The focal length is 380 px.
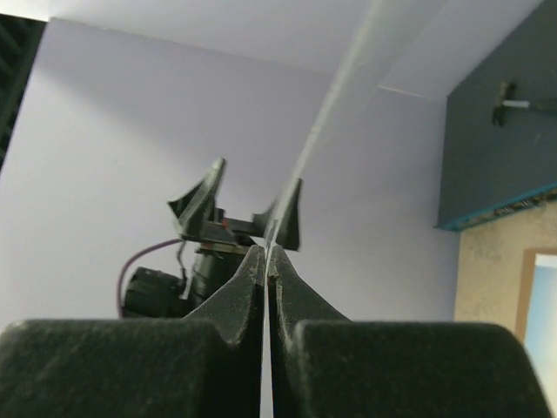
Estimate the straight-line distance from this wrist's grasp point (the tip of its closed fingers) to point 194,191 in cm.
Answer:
26.1

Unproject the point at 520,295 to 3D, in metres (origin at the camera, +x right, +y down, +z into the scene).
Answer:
(0.338, 0.121, 0.527)

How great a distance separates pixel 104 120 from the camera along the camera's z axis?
77.1 centimetres

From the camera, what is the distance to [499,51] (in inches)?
24.87

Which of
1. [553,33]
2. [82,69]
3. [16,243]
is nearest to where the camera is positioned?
[553,33]

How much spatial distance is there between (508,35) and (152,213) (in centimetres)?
69.5

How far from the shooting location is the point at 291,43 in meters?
0.755

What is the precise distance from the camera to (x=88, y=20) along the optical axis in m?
0.786

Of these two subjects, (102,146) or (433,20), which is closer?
(433,20)

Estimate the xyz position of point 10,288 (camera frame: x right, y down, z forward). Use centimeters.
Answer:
(-50.2, 14.9, 68.7)

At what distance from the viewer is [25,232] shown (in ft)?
2.333

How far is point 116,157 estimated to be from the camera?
29.81 inches

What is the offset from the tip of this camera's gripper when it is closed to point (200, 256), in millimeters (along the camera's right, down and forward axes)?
(-82, 35, 267)

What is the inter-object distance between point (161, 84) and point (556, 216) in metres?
0.734

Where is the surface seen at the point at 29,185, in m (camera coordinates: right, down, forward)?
(-0.493, -0.047, 0.731)

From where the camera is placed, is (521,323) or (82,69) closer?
(521,323)

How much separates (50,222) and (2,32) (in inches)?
87.83

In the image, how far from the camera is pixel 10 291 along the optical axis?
0.686 m

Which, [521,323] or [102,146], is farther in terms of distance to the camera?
[102,146]

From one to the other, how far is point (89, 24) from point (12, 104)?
1.915 metres

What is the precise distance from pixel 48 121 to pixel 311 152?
54.3 centimetres

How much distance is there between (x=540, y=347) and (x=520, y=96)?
1.135 feet

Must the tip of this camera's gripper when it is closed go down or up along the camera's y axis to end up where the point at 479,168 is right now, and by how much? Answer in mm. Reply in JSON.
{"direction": "up", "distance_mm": 83}

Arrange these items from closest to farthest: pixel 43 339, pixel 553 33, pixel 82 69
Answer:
pixel 43 339 → pixel 553 33 → pixel 82 69

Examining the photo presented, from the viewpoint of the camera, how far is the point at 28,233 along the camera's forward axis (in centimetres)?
71.1

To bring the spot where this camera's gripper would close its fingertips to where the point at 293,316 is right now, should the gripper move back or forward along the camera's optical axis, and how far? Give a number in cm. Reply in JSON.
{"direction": "back", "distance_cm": 7.1}

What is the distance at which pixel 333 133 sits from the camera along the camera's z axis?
809 millimetres
